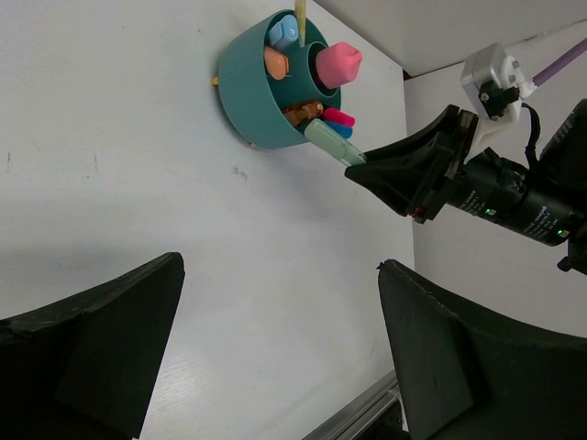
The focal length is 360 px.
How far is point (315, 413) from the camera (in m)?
0.552
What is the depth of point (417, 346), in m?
0.103
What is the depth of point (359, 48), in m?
0.729
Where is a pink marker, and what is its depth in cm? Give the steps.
Location: (339, 60)
Endpoints: (318, 73), (362, 54)
Apparent size = sqrt((362 - 318)^2 + (73 - 54)^2) = 48 px
True size ≈ 5.0 cm
Distance = focal length * true size / apparent size = 360 * 5.0 / 48 = 37.5 cm
